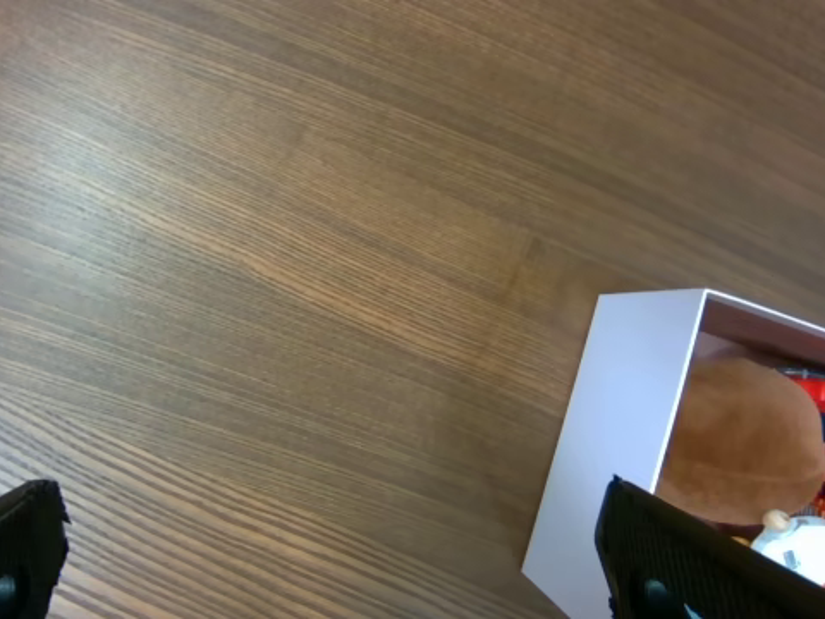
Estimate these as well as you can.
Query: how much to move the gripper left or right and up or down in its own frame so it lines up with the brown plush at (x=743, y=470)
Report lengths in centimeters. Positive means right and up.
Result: 21.9, -13.4
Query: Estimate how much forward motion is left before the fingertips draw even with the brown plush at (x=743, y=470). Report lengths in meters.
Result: 0.157
